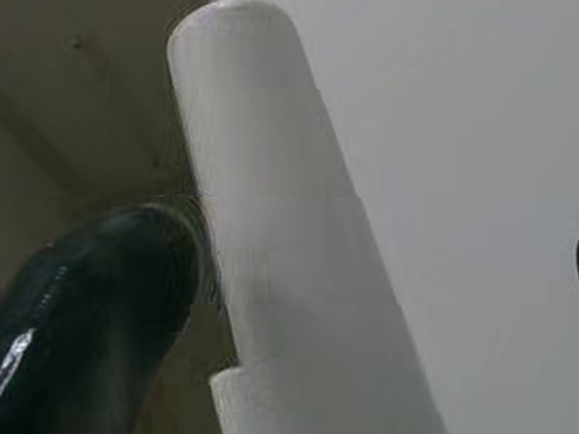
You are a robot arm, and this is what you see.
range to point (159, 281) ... 8.7 cm
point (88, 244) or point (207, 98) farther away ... point (207, 98)
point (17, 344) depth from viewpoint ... 6.5 cm
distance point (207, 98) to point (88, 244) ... 6.5 cm
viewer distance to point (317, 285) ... 11.8 cm
